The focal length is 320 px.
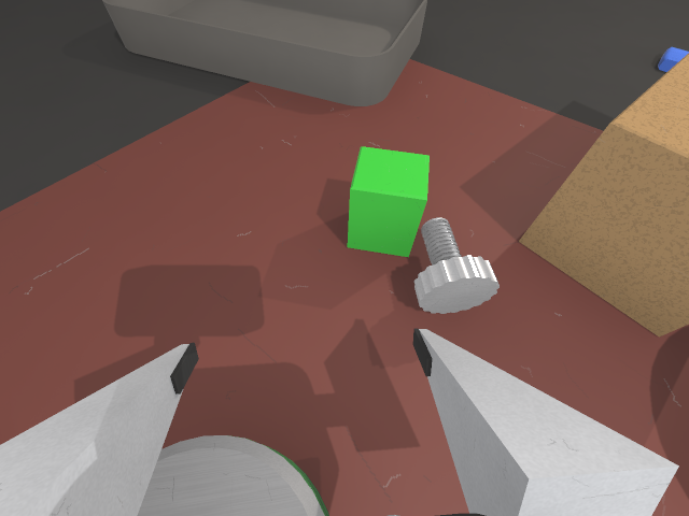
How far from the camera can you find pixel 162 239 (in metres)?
0.197

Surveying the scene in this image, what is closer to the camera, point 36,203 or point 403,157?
point 403,157

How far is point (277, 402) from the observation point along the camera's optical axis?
0.146 meters

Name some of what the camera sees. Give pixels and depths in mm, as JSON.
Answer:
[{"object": "tray", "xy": [276, 56], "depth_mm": 273}, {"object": "bolt", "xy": [452, 275], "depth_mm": 145}, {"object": "block", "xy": [387, 200], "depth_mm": 157}, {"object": "plug", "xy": [671, 58], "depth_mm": 328}]

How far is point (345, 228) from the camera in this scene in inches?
8.06

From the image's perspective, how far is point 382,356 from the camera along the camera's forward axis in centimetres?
15.9

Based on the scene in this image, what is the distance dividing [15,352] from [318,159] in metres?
0.202

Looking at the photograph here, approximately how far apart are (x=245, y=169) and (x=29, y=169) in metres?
0.155

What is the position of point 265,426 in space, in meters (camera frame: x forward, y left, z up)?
(0.141, 0.035, -0.073)

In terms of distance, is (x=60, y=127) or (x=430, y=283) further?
(x=60, y=127)

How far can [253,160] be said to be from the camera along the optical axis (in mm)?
239

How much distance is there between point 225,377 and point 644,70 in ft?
1.587

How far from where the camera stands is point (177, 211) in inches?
8.26

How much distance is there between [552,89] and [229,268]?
0.339m

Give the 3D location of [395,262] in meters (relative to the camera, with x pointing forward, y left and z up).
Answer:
(0.191, -0.030, -0.003)

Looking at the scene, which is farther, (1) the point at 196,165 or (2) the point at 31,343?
(1) the point at 196,165

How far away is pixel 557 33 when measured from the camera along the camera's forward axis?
38.3cm

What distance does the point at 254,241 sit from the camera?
0.197 m
